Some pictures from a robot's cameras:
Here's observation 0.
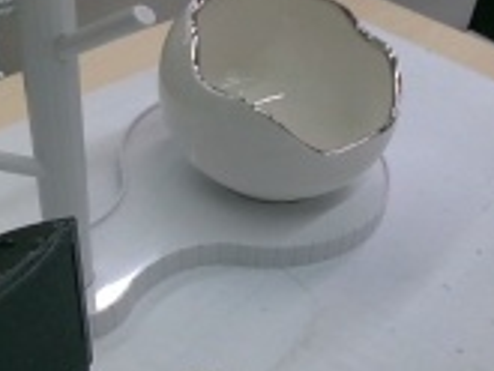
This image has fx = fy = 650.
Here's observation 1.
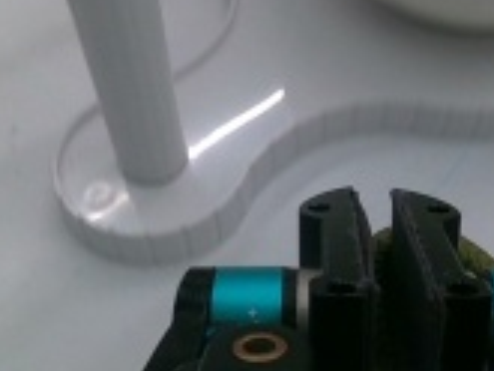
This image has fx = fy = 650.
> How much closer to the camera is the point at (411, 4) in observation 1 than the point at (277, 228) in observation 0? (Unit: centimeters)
15.3
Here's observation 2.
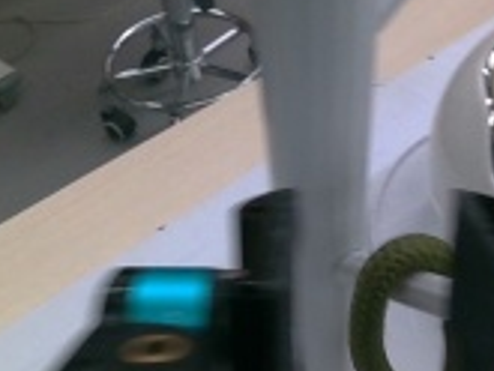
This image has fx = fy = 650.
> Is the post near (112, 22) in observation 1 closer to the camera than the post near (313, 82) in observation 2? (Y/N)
N
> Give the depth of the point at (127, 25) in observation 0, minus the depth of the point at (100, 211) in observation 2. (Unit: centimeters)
-15.6
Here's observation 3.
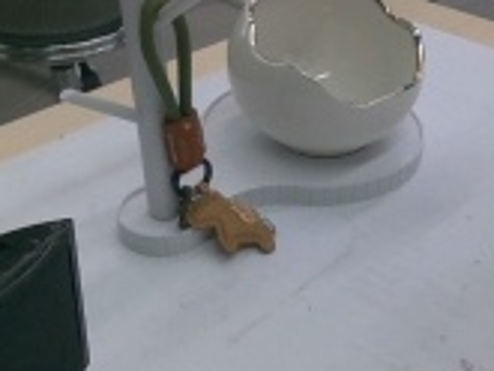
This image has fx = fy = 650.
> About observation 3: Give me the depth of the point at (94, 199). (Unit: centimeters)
44.6
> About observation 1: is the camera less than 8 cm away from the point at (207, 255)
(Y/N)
N
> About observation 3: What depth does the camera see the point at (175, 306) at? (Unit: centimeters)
36.2
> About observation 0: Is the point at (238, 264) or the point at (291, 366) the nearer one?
point at (291, 366)
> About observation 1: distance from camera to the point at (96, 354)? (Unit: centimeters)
17.5
